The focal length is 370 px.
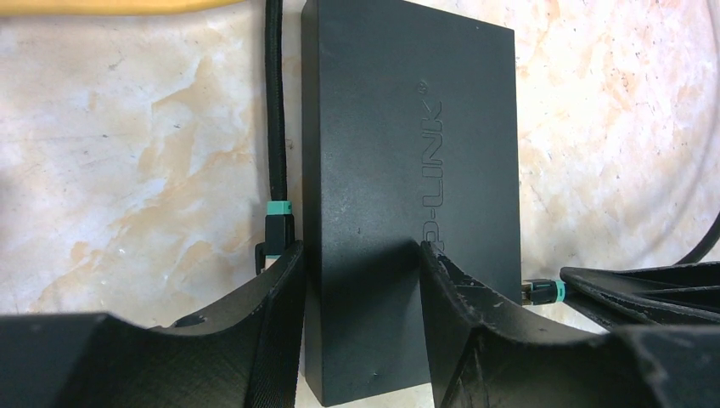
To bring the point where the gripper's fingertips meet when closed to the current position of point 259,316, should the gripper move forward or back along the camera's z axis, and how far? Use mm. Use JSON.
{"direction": "back", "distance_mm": 71}

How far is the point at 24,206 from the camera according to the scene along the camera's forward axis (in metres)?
0.118

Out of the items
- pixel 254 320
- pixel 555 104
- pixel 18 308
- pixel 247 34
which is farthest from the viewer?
pixel 555 104

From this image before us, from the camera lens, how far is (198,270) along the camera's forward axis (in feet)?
0.456

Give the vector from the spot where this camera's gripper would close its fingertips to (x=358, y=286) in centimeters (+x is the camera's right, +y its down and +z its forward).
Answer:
(-0.3, 1.2, -1.1)

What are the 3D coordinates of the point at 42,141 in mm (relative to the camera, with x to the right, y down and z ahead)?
(-108, -21, 121)

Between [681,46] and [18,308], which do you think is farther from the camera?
[681,46]

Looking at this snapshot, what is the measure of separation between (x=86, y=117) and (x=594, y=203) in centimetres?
27.1

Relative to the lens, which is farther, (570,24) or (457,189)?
(570,24)

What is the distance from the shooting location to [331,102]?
0.136 metres

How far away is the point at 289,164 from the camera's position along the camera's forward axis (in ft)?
0.503

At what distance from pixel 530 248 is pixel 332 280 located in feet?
0.432

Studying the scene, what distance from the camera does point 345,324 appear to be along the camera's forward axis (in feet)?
0.448

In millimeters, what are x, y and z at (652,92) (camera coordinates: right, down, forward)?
(211, -82, 267)

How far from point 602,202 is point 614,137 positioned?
4.7 cm

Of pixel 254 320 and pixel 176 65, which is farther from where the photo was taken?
pixel 176 65

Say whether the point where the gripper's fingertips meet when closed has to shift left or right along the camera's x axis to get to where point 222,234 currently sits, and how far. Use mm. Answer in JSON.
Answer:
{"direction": "left", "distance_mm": 56}

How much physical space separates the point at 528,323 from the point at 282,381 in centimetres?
6.1

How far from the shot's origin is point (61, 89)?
4.85 inches

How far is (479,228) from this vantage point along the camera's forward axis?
6.39 inches

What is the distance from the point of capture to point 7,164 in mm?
117

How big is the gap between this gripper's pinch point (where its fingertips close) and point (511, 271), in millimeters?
72

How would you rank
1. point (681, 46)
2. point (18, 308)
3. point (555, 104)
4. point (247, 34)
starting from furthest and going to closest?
1. point (681, 46)
2. point (555, 104)
3. point (247, 34)
4. point (18, 308)

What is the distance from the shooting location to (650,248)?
0.854 ft

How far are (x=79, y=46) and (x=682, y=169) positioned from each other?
1.239 feet

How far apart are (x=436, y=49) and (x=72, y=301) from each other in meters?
0.166

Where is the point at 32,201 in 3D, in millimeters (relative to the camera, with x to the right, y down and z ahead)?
(-110, -1, 119)
